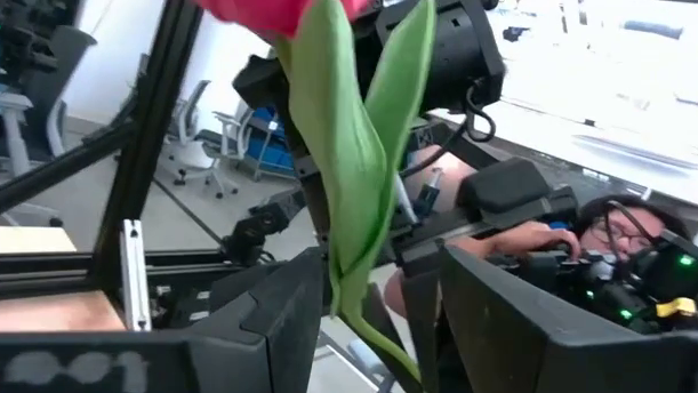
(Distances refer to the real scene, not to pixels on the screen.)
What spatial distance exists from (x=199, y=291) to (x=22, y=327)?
0.24 m

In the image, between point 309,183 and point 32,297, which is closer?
point 309,183

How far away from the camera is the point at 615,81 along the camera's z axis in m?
3.54

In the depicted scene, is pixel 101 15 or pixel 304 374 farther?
pixel 101 15

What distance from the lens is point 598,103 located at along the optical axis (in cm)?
362.5

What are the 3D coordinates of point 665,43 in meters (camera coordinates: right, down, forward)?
(2.850, -1.375, 3.287)

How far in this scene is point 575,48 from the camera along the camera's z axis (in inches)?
145.53

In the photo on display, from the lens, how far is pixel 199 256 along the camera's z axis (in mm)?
658

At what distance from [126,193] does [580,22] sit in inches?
172.47

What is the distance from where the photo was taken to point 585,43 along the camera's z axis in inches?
142.88

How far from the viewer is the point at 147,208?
2.83 metres

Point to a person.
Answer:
[566,235]

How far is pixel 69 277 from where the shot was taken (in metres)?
0.47

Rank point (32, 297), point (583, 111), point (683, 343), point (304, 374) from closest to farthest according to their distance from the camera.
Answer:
point (683, 343)
point (304, 374)
point (32, 297)
point (583, 111)

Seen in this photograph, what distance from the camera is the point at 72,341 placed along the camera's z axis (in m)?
0.04

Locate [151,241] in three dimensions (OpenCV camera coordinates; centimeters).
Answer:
(-127.4, 29.1, 237.4)

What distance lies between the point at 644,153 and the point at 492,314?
14.335 ft

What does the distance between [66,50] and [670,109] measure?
4.50 metres
